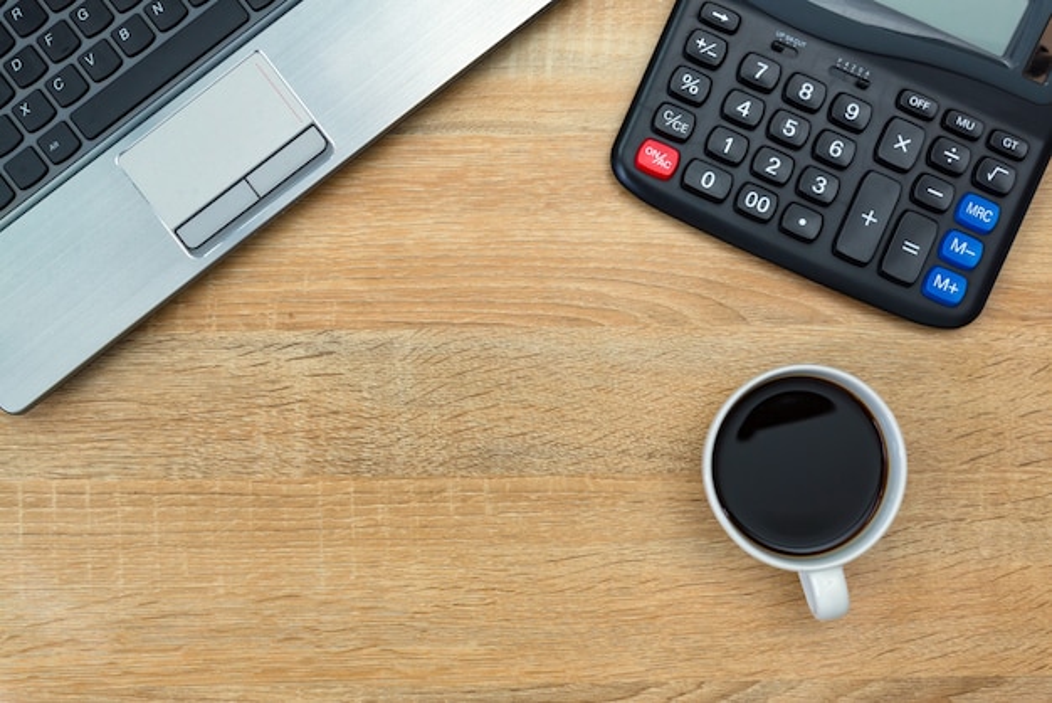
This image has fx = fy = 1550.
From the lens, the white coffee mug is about 26 inches away.
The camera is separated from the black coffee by 26 inches.
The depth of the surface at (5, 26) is 25 inches.
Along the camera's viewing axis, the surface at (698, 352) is 27 inches out.
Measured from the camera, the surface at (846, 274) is 26 inches away.
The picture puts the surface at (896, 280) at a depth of 26 inches.
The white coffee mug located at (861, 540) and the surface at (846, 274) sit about 5 inches from each other.
